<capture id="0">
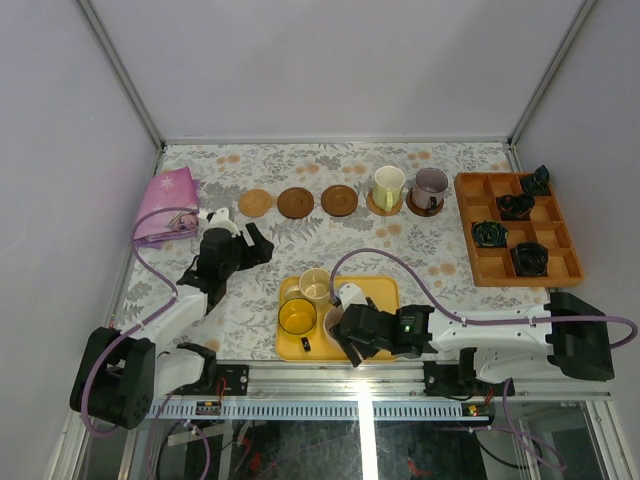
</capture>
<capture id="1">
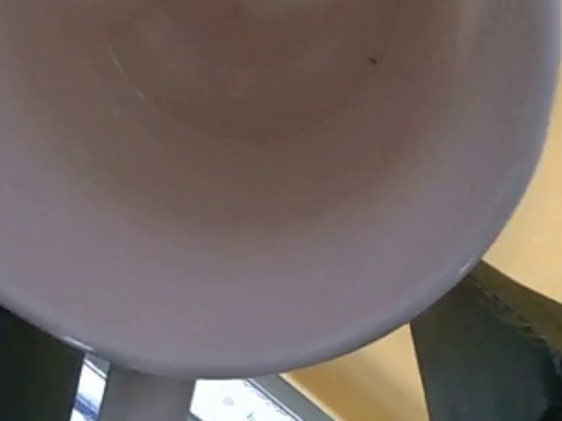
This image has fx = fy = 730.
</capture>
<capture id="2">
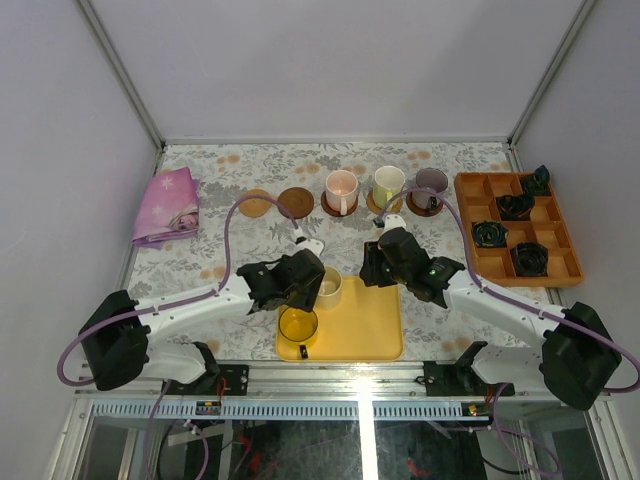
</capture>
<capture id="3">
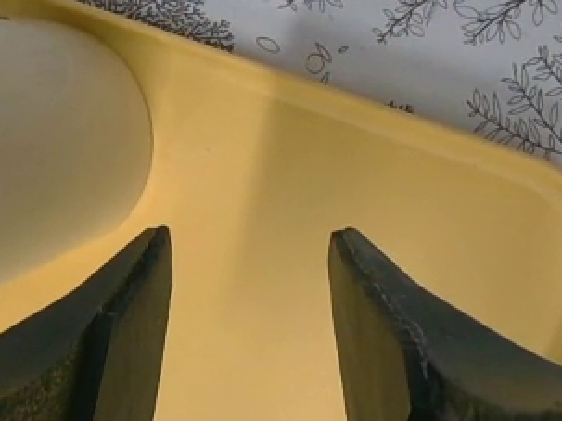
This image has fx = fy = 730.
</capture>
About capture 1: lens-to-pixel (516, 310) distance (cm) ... 9.9
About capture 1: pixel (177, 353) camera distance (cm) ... 9.0
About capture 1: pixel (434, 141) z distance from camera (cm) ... 9.5
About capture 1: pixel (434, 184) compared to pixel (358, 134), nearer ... pixel (434, 184)
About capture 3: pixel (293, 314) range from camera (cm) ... 24.1
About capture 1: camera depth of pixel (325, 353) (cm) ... 9.1
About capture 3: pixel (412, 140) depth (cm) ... 21.9
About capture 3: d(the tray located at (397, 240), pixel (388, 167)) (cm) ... 2.3
